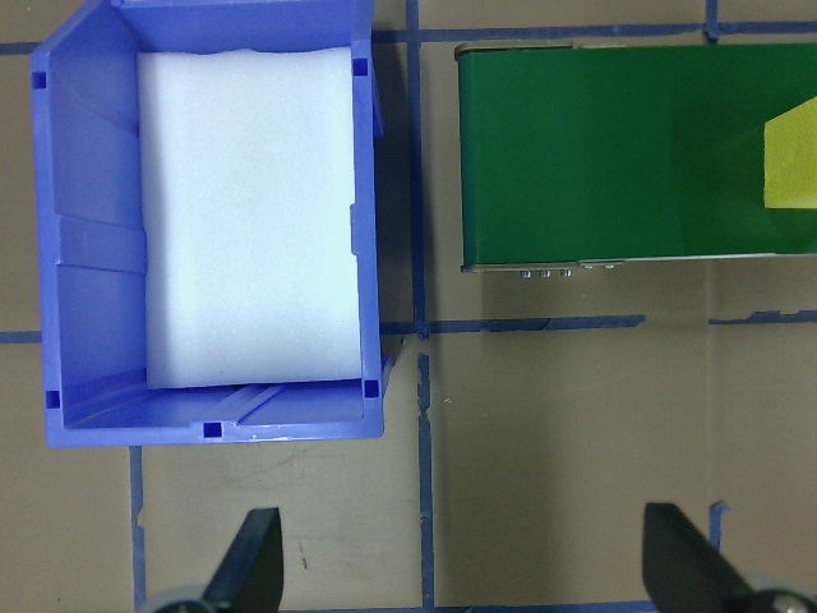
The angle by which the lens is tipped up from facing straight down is 2°.
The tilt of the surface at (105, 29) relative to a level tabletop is 86°.
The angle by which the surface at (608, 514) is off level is 0°.
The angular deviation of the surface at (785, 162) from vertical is 8°.
